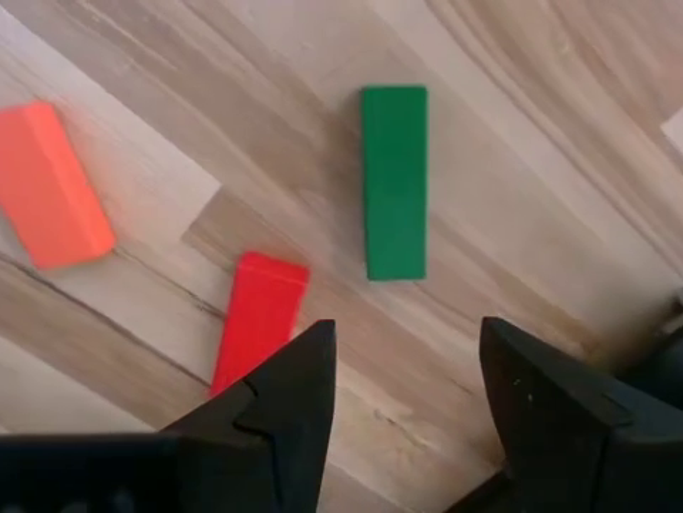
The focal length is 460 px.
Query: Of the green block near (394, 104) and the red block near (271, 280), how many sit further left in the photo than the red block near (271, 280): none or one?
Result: none
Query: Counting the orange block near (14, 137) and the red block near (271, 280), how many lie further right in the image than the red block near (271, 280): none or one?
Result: none
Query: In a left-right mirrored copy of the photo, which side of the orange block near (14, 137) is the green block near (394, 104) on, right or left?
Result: left
